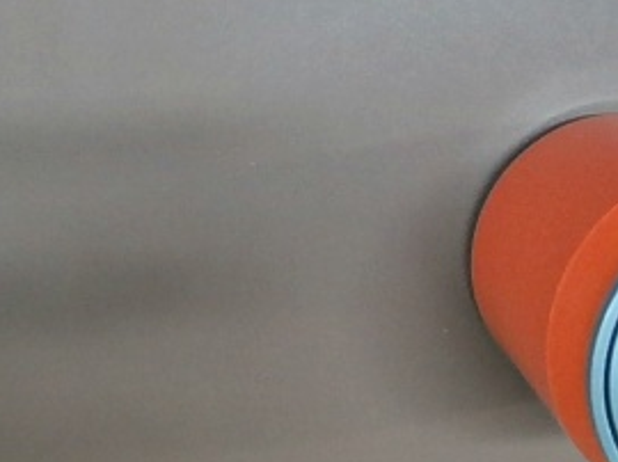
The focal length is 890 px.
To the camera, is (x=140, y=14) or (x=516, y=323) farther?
(x=140, y=14)

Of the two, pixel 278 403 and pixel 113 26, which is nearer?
pixel 113 26

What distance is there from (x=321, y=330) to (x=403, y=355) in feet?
0.188

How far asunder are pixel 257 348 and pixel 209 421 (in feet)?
0.204

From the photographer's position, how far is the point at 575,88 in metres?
0.558

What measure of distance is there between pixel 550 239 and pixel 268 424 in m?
0.252

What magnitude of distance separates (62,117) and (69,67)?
32 millimetres

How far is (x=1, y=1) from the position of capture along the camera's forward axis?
0.536 metres

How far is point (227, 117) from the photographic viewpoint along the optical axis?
21.92 inches

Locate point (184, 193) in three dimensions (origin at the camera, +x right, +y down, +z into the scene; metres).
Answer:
(-0.081, -0.025, 0.567)

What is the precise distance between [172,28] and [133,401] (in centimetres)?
25.0

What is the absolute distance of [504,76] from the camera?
0.555 m

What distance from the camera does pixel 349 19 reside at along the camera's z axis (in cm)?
54.4

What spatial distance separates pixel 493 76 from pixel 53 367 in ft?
1.131

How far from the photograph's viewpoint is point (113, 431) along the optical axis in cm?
60.5

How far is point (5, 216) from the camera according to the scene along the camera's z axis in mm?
568

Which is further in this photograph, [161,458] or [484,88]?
[161,458]

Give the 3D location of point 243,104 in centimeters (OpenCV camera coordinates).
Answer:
(-4.2, -8.0, 55.5)

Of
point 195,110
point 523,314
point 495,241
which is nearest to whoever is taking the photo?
point 523,314

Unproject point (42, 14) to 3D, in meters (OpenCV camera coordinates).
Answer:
(-0.167, -0.135, 0.539)

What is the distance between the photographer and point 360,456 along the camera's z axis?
2.012ft

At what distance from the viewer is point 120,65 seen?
0.547 metres

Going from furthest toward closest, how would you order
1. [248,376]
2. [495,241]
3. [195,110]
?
[248,376] → [195,110] → [495,241]
